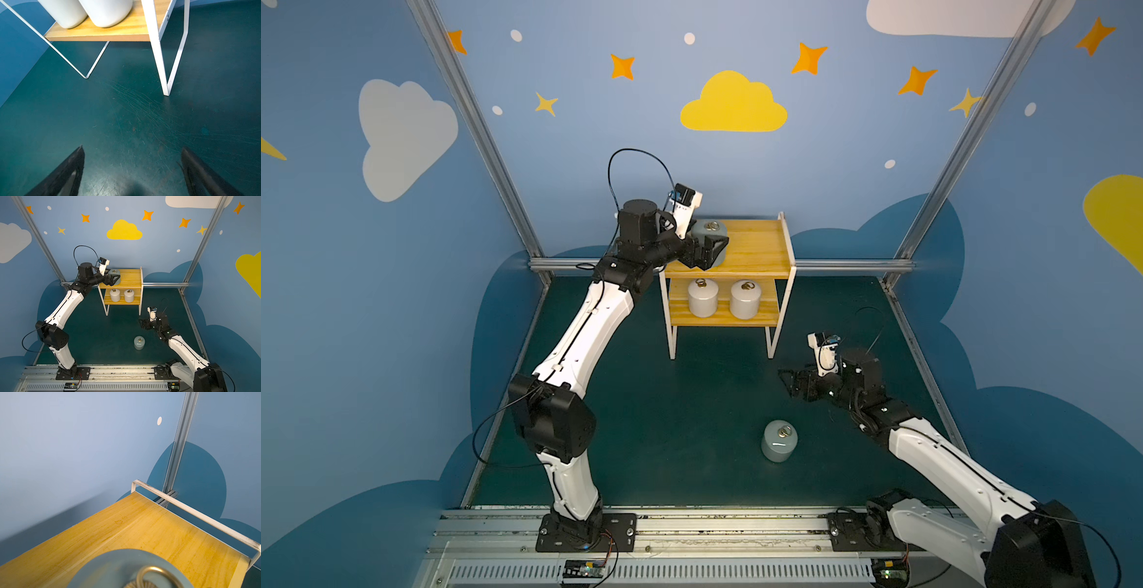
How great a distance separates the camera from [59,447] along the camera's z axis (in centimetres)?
32.7

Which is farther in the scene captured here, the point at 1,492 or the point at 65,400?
the point at 65,400

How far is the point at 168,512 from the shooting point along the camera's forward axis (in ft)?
0.913

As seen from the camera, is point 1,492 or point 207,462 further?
point 207,462

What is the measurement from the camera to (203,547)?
8.82 inches

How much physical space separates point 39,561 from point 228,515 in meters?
0.712

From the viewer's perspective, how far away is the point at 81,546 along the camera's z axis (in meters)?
0.205

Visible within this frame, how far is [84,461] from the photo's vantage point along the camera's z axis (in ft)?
1.269

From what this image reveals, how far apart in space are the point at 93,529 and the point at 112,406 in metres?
0.289

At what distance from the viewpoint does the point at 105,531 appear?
23.3 cm

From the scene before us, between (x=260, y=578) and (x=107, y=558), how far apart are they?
0.717 m

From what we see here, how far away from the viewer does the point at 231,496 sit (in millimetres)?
646

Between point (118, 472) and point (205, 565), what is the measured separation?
35.8cm

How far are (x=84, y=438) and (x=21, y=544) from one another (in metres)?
0.257

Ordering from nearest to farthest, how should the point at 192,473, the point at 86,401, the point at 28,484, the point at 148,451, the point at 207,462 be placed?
the point at 28,484
the point at 86,401
the point at 148,451
the point at 207,462
the point at 192,473

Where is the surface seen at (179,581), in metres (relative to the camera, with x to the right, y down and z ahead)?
(0.025, 0.045, 0.082)

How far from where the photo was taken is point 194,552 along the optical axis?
8.48 inches

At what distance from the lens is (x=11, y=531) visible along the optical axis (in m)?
0.305

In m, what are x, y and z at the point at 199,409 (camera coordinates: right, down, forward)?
(0.254, -0.276, 0.627)

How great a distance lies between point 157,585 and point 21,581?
0.159 m

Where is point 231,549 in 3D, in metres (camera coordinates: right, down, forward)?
(0.140, 0.078, 0.225)

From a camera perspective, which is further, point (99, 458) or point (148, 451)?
point (148, 451)

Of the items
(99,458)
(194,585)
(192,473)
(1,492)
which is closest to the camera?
(194,585)
